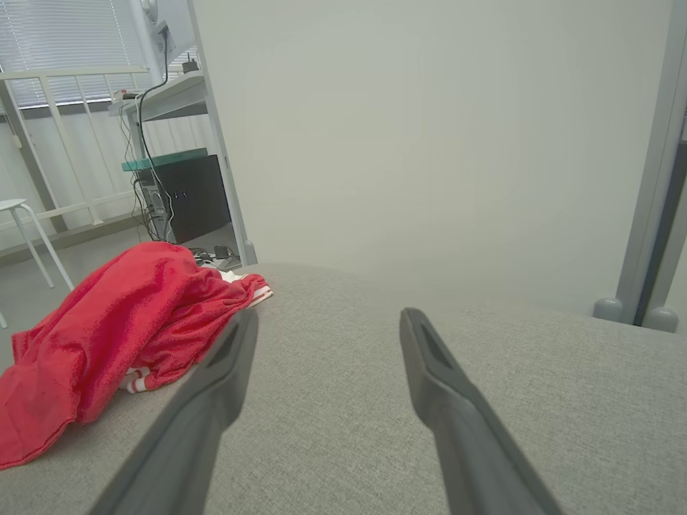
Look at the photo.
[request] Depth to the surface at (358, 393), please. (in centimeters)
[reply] 25.6
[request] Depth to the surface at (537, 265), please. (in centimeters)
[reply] 64.9
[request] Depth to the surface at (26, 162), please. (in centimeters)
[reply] 222.3
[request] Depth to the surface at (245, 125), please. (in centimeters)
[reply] 95.8
